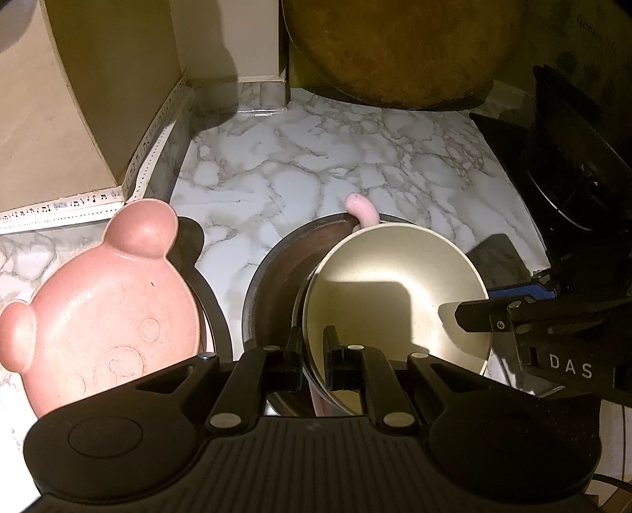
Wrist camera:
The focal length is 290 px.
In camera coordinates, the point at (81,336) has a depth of 19.9 centimetres.
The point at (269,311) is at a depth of 21.3 centimetres.
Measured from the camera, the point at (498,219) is 33.5 centimetres away.
